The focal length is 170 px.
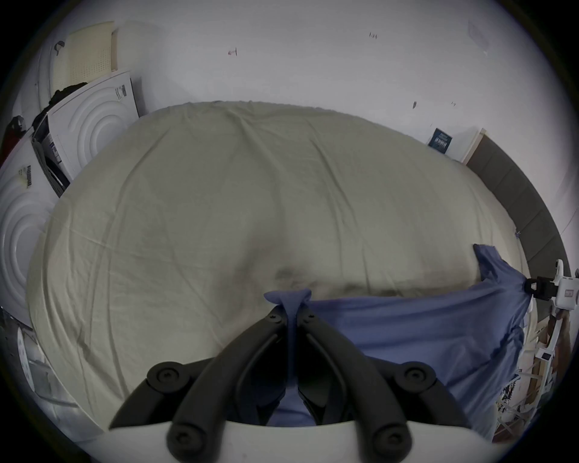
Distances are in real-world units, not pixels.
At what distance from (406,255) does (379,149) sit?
1.231ft

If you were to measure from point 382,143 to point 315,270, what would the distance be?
52.9cm

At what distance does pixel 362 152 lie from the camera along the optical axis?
1.302ft

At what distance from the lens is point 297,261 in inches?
7.91

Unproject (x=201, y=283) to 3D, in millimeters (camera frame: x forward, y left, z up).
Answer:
(172, 99, -58)

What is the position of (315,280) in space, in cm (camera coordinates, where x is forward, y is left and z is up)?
(19.0, -3.0, -5.6)

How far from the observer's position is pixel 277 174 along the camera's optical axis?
0.287 m

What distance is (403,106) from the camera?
2.074 feet

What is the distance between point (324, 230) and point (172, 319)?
0.720 ft

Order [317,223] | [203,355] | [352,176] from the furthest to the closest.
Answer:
[352,176] → [317,223] → [203,355]

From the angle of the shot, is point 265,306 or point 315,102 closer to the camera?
point 265,306

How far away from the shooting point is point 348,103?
68.6cm

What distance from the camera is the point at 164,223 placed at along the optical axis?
0.208m

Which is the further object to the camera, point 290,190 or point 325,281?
point 290,190

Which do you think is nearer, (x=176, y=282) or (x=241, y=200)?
(x=176, y=282)

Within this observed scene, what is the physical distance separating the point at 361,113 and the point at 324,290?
943mm

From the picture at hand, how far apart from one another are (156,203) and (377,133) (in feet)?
2.451

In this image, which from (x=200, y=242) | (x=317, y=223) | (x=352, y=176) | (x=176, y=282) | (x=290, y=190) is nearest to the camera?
(x=176, y=282)

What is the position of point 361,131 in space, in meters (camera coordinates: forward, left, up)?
(0.519, -0.262, 0.367)

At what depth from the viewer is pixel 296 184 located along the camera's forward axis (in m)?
0.277

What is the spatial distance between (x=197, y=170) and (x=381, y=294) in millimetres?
358

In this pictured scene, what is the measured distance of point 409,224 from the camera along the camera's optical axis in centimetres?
26.2

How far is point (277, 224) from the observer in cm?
22.7
